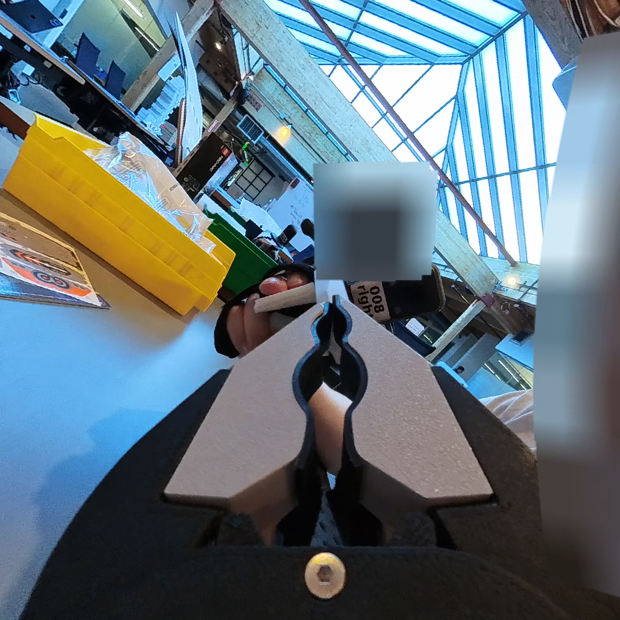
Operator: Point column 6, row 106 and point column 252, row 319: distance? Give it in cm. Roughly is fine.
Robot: About 82cm apart.
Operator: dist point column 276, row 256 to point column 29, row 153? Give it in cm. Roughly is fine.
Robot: Roughly 83cm.
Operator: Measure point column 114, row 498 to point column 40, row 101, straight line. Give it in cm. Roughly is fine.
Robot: Straight line: 554cm.
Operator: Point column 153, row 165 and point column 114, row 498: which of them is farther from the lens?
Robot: Probably point column 153, row 165.
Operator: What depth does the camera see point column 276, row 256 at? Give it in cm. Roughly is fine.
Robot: I'd estimate 127cm.
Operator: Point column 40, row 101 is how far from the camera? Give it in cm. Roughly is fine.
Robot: It's about 423cm away.
